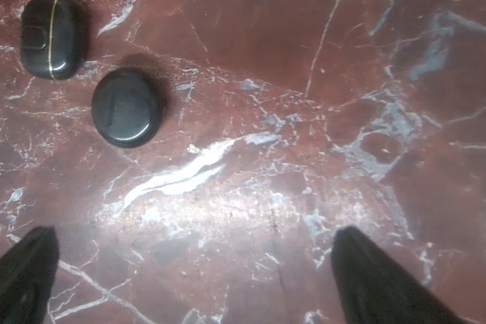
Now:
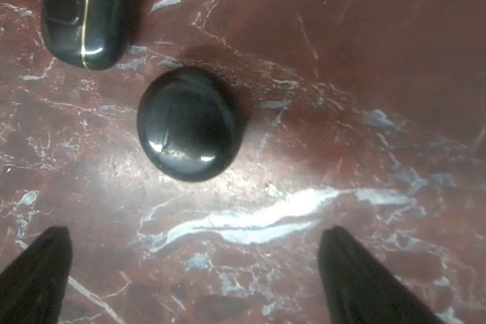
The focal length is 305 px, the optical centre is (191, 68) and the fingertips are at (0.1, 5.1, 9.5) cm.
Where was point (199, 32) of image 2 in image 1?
[130, 45]
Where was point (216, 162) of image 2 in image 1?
[148, 130]
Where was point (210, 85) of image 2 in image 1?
[140, 78]
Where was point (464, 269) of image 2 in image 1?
[318, 178]
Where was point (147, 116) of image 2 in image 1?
[97, 106]
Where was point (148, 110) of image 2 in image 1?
[97, 101]
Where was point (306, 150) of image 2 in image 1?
[209, 114]
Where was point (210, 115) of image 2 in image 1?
[140, 98]
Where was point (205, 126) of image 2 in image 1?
[138, 106]
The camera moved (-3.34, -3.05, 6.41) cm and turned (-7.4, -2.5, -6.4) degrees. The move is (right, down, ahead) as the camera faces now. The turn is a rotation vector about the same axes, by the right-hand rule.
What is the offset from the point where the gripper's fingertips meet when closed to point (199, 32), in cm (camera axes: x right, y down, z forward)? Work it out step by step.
Match in image 1: (130, 45)
Lens distortion: small
With the camera's turn undone = (130, 45) rotated by (7.4, 2.5, 6.4) degrees = (148, -1)
Parallax in x = 148 - 199 = -51 px
Pixels from centre = 148 - 191 = -43 px
Depth = (focal length × move right - pixels from centre × move ahead) / parallax = (305 × (-3.34) - (-43) × 6.41) / (-51) = (-1018.7 - (-275.63)) / (-51) = -743.07 / (-51) = 14.6 cm
Right of the camera = (x - centre x) × depth / focal length = (199 - 191) × 14.6 / 305 = 0.4 cm
Down from the camera = (y - centre y) × depth / focal length = (32 - 68) × 14.6 / 305 = -1.7 cm
From the fingertips = (right, down, depth) - fingertips = (0.4, -1.7, 14.6) - (0.1, 5.1, 9.5) = (0.3, -6.8, 5.1) cm
Between the fingers? no
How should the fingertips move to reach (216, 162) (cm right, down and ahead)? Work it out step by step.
Match in image 1: (148, 130)
Lens distortion: small
With the camera's turn undone = (148, 130) rotated by (7.4, 2.5, 6.4) degrees = (158, 85)
Parallax in y = 85 - 162 = -77 px
Pixels from centre = 85 - 68 = 17 px
Depth = (focal length × move down - pixels from centre × move ahead) / parallax = (305 × (-3.05) - 17 × 6.41) / (-77) = (-930.25 - 108.97) / (-77) = -1039.22 / (-77) = 13.5 cm
Right of the camera ≈ 1.1 cm
Down from the camera ≈ 3.9 cm
From the fingertips = (right, down, depth) - fingertips = (1.1, 3.9, 13.5) - (0.1, 5.1, 9.5) = (1.0, -1.2, 4.0) cm
Between the fingers? no
